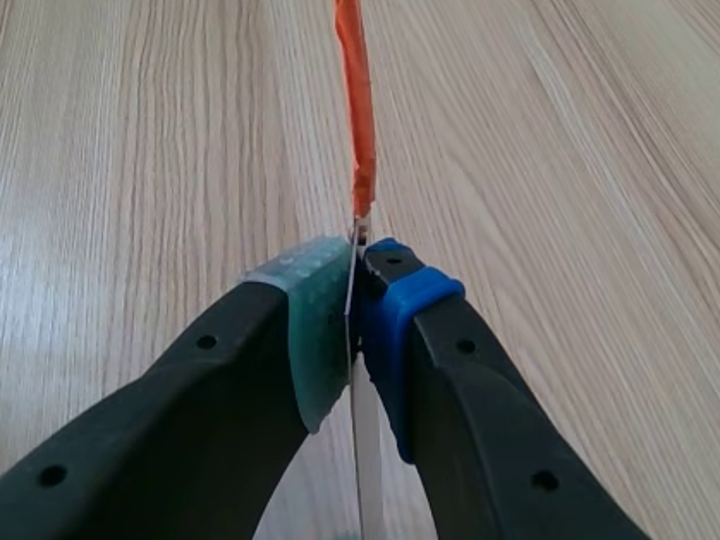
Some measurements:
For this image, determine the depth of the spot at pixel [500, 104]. 35.1 centimetres
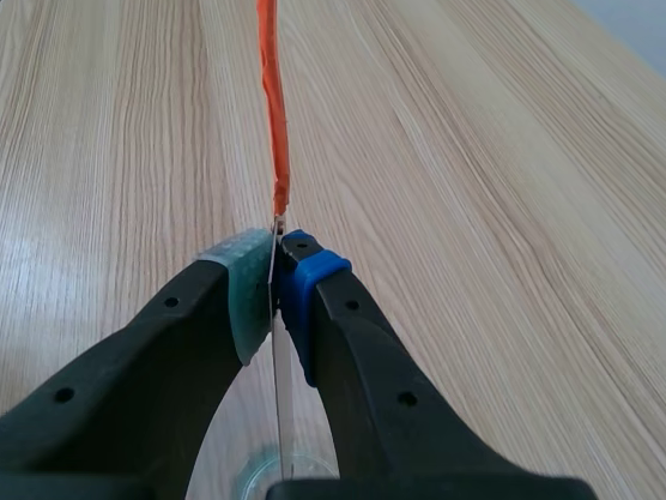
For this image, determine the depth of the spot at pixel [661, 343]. 26.8 centimetres
